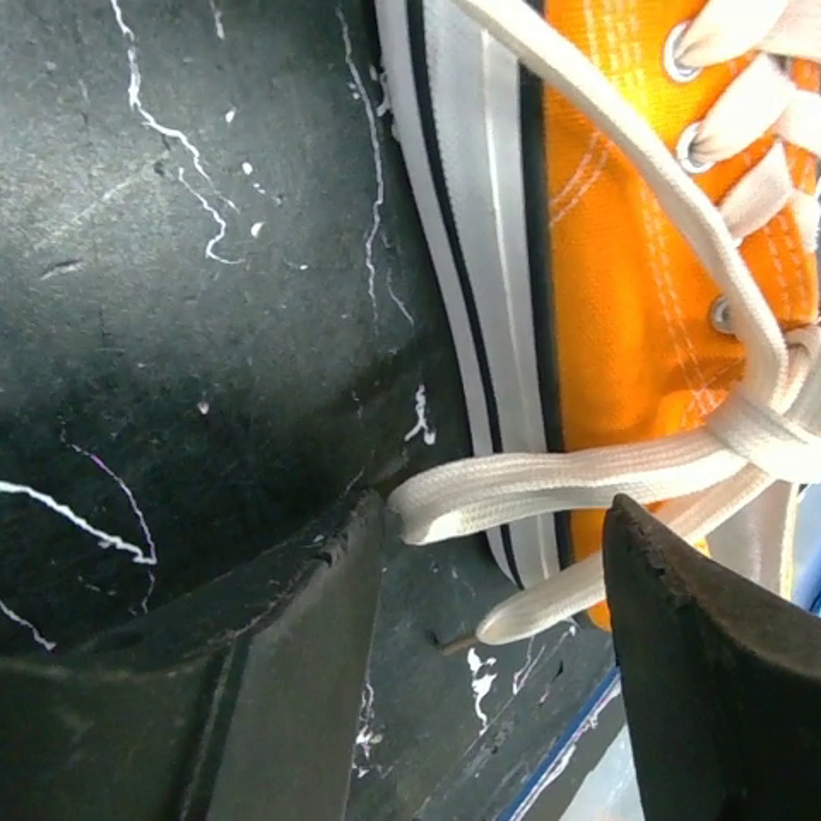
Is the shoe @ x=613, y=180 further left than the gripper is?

No

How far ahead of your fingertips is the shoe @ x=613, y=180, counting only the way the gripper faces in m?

0.027 metres

